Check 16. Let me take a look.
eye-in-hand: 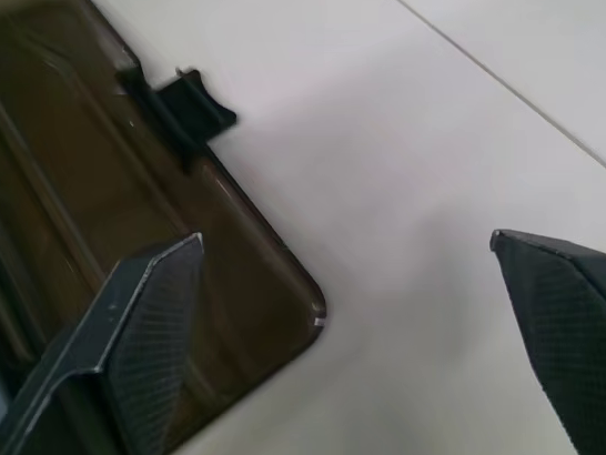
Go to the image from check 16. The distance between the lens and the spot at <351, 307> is 143 mm.
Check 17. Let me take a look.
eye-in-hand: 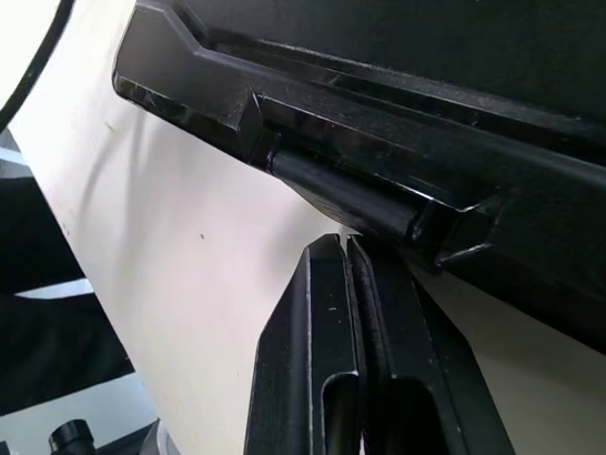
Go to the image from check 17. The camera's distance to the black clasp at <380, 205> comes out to 66 mm.
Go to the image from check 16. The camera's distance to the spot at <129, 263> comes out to 74 mm.
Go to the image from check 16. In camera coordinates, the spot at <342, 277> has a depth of 148 mm.
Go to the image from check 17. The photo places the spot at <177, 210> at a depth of 143 mm.
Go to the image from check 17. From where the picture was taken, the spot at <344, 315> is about 66 mm away.
